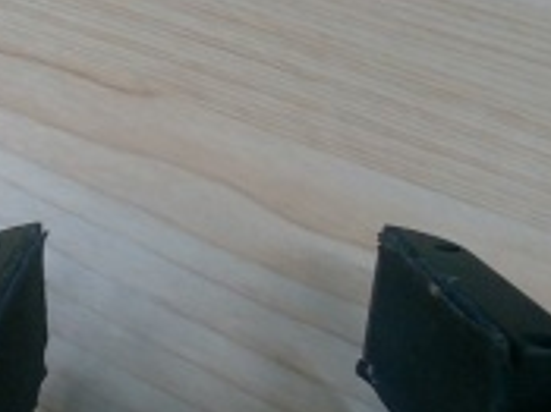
1. what depth is pixel (499, 385) at
Report lengths in inches.
2.9 in
2. Judge whether pixel (351, 199) lies more than 4 in away from the camera.
yes
3. From this vantage point, how far off is pixel (26, 95)? Report lengths in inches.
5.6 in
4. Has pixel (221, 253) got more than 7 in of space between it and the camera?
no
5. For this image, is pixel (77, 237) less than 3 in away from the camera?
no
